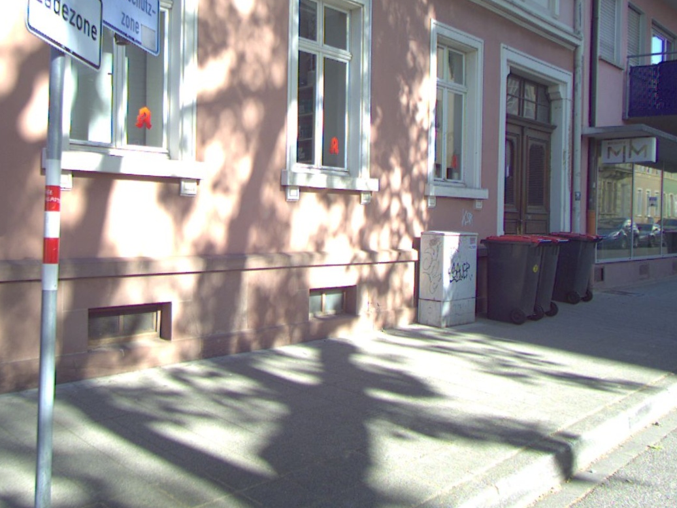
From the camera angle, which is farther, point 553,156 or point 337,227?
point 553,156

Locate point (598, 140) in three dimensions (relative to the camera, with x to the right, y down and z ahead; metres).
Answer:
(4.46, -1.94, 12.22)

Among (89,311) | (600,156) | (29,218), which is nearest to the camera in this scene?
(29,218)

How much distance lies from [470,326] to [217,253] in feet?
11.7

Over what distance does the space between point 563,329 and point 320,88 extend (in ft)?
12.9

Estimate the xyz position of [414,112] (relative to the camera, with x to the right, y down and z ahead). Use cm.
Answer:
(89, -164, 800)

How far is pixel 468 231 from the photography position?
324 inches

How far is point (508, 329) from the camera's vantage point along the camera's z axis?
791 cm

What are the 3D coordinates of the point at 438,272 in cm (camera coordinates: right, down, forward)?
(113, 21, 796)

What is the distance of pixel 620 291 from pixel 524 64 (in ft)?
14.4

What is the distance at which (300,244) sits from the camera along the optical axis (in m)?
6.50

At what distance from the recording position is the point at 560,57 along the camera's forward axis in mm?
11157

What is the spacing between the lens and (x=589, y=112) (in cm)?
1206

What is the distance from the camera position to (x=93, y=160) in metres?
4.61

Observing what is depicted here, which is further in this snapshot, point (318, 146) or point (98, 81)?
point (318, 146)

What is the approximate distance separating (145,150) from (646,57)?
12593 millimetres

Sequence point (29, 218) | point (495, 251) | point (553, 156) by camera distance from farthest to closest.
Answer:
point (553, 156), point (495, 251), point (29, 218)

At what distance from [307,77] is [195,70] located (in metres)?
2.65

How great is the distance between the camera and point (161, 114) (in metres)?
5.46

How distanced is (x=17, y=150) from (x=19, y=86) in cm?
43

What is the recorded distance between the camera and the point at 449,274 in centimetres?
794

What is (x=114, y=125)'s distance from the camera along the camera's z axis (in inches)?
195

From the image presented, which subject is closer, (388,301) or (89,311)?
(89,311)
